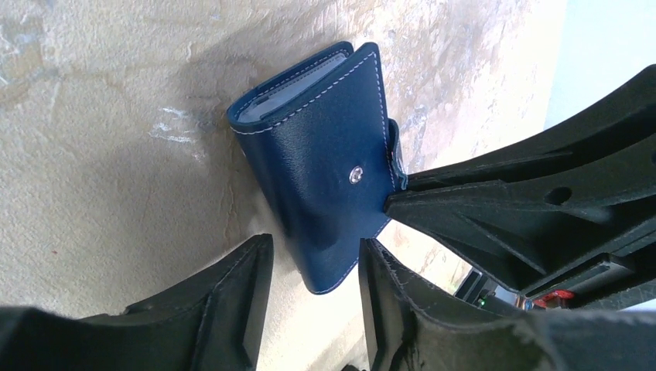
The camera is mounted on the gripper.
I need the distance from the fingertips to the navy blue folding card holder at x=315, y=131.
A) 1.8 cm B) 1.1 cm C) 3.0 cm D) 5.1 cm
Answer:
D
